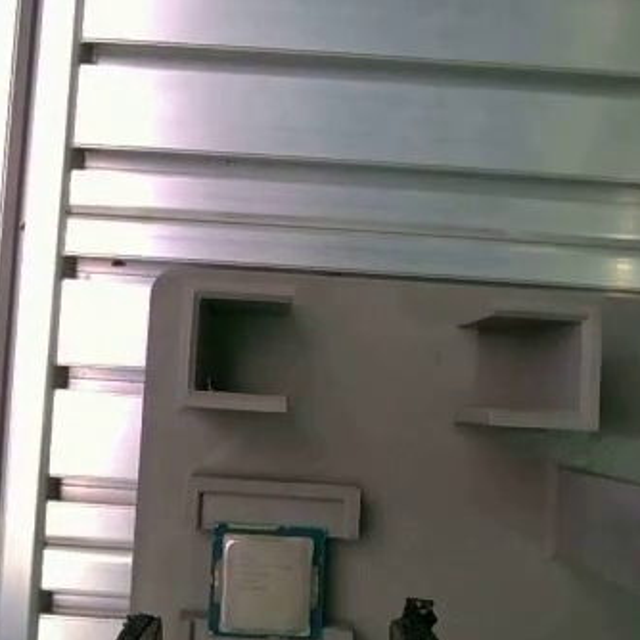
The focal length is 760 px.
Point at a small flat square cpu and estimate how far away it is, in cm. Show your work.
Location: (267, 583)
Endpoints: (210, 580), (325, 584)
Apparent size = sqrt((325 - 210)^2 + (584 - 580)^2) = 115 px
Actual size ≈ 3.8 cm
Depth = focal length * actual size / apparent size = 760 * 3.8 / 115 = 25.1 cm
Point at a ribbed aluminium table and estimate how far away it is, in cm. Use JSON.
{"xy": [445, 127], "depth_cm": 27.8}
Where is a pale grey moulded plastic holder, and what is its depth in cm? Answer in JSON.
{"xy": [426, 489], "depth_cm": 26.4}
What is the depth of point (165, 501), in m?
0.265
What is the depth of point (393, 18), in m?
0.280
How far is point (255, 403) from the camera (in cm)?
22.8
